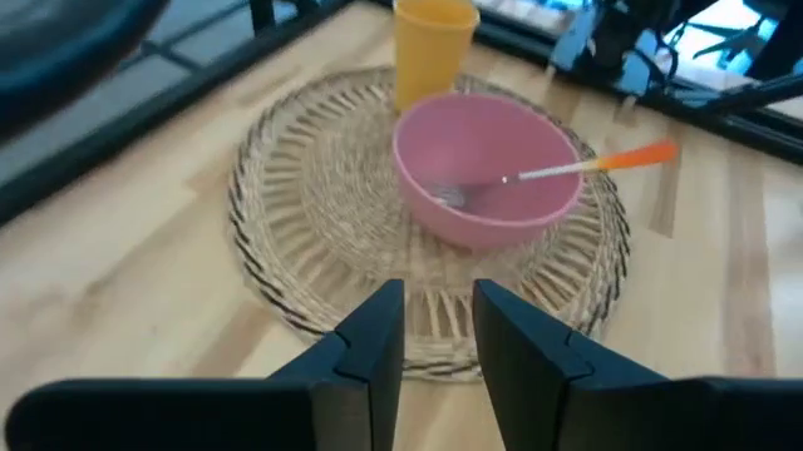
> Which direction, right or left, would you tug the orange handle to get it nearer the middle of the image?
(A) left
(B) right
A
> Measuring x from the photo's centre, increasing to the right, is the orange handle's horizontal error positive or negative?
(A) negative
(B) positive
B
